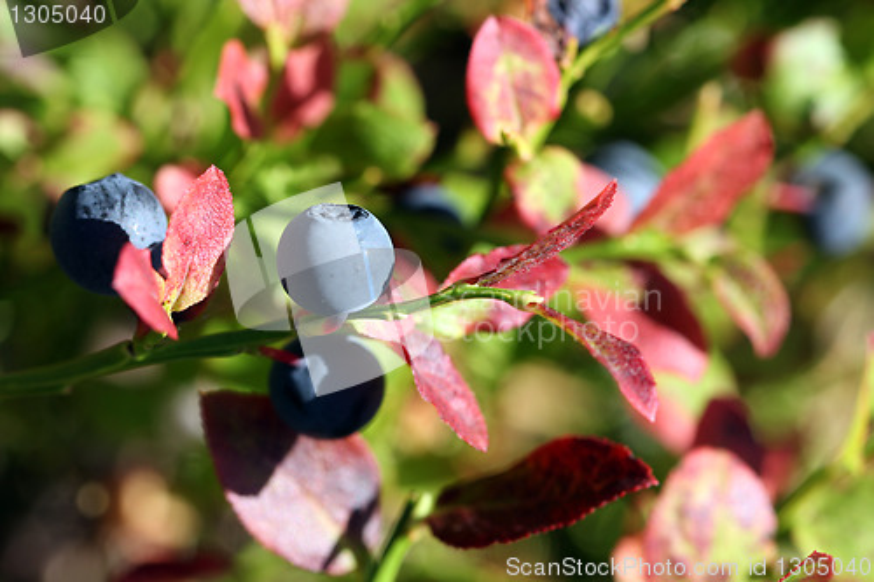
**Question:** Measure how far the red leaf located at [539, 493] and the blueberry located at [104, 228] are from each other.
**Answer:** 3.5 centimeters

**Question:** What is the length of the red leaf located at [539, 493] at its widest or tallest, whichever is longer?
**Answer:** 1.5 centimeters

**Question:** Depth reading at the red leaf located at [539, 493]?
**Answer:** 10.1 centimeters

